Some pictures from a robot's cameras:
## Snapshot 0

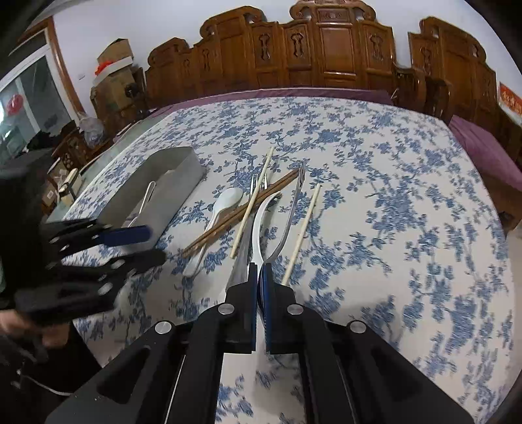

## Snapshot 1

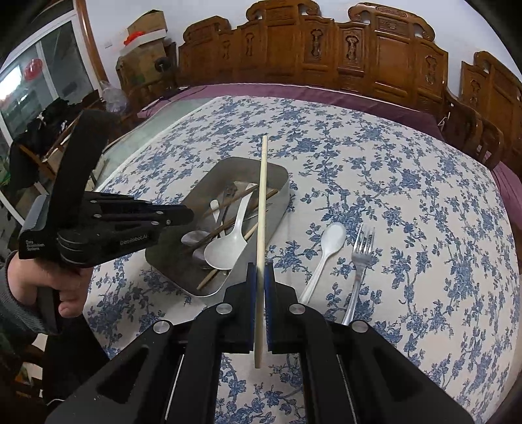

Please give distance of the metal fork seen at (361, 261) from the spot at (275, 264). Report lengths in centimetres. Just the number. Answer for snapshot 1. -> 11.2
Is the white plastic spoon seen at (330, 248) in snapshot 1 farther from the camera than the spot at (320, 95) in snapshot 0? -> No
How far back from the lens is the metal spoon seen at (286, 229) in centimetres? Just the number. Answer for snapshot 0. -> 24.0
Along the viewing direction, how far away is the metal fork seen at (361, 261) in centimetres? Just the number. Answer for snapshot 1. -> 23.3
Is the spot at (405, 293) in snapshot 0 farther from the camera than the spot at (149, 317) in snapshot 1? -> No
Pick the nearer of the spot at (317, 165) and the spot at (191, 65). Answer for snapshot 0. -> spot at (317, 165)
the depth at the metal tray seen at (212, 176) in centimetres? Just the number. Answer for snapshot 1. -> 30.7
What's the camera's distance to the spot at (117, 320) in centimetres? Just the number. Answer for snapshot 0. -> 19.3
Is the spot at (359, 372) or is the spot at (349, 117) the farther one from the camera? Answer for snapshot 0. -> spot at (349, 117)
